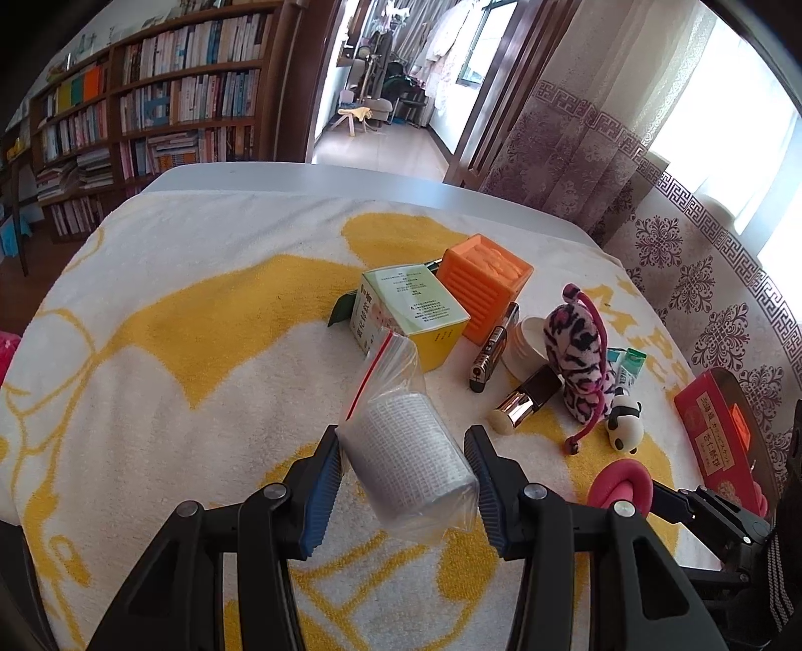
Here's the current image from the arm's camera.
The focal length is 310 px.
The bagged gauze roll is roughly 3.4 cm across.
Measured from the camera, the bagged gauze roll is 8.7 cm away.
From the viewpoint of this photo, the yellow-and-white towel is 15.2 cm away.
